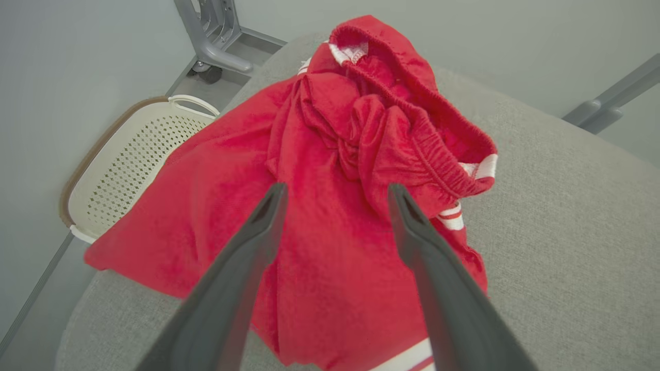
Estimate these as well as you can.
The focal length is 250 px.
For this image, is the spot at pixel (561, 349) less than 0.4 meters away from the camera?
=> yep
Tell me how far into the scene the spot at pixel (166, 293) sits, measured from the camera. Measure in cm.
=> About 18.0 centimeters from the camera.
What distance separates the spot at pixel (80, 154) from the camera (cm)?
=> 42.2 centimeters or so.
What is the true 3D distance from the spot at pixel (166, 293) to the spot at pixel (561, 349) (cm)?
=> Around 31.0 centimeters.
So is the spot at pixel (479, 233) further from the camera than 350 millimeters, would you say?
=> nope
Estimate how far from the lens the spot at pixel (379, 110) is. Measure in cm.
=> I'd estimate 17.1 centimeters.
